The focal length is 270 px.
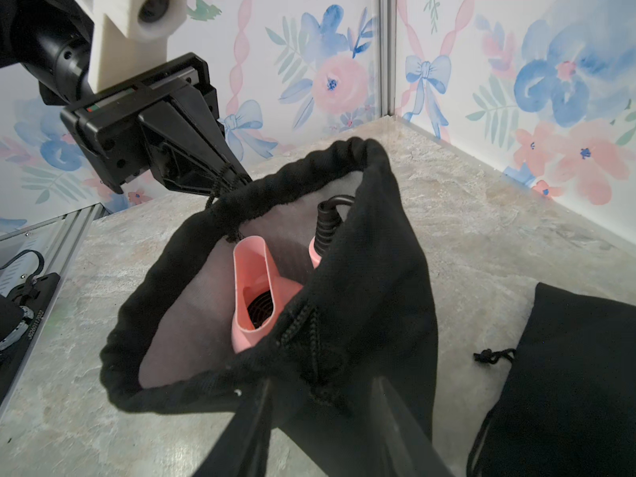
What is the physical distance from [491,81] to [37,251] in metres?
0.829

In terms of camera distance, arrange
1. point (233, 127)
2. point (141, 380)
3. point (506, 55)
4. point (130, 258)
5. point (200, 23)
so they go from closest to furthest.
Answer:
point (141, 380), point (506, 55), point (130, 258), point (200, 23), point (233, 127)

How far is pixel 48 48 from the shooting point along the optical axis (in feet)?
0.606

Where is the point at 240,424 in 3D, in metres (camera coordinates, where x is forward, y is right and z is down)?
(0.072, -0.020, 0.046)

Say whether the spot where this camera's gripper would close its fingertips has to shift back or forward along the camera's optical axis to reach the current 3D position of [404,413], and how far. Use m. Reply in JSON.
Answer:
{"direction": "back", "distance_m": 0.022}

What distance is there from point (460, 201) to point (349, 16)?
457 millimetres

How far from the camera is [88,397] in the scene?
0.977 ft

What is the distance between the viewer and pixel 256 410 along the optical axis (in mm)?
77

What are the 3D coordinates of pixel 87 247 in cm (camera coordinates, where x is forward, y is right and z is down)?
(49.2, -41.4, 1.6)

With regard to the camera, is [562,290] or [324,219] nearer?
[324,219]

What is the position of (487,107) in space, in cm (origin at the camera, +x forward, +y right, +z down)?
(42.0, 27.2, -19.6)

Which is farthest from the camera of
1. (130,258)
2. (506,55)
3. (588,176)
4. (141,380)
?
(130,258)

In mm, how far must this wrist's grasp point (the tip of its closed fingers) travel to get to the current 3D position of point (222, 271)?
103

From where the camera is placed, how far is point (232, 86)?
22.84 inches

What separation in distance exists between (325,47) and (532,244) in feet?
1.791

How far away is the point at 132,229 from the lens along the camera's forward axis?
507 mm

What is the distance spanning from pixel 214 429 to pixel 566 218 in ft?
1.579

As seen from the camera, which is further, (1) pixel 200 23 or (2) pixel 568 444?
(1) pixel 200 23

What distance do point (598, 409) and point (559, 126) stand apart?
1.014 feet

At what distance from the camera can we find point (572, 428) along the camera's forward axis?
7.43 inches

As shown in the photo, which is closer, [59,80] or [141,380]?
[141,380]

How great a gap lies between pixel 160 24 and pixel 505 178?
18.77 inches

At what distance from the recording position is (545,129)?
35.2 cm

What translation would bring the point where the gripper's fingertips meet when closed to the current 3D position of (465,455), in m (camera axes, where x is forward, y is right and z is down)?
(0.108, 0.111, 0.106)

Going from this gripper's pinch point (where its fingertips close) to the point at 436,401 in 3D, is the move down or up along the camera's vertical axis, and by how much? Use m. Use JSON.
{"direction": "down", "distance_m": 0.083}

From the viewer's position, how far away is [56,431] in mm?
278

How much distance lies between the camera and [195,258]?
16.1cm
